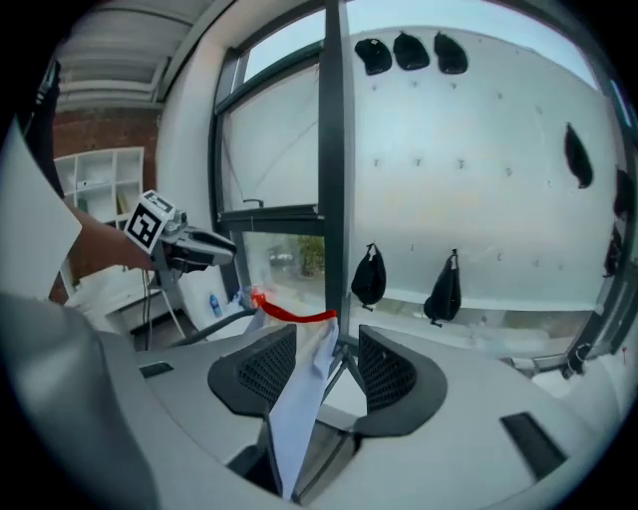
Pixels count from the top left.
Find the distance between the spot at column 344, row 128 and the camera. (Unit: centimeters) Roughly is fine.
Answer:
41 cm
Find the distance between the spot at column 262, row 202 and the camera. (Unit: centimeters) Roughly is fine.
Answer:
73 cm
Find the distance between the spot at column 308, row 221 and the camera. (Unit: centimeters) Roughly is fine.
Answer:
60 cm
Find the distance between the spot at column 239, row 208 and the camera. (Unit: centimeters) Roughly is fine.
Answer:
83 cm
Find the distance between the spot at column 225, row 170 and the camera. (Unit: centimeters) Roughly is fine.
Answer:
81 cm
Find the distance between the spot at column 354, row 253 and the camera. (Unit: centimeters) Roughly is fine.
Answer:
63 cm
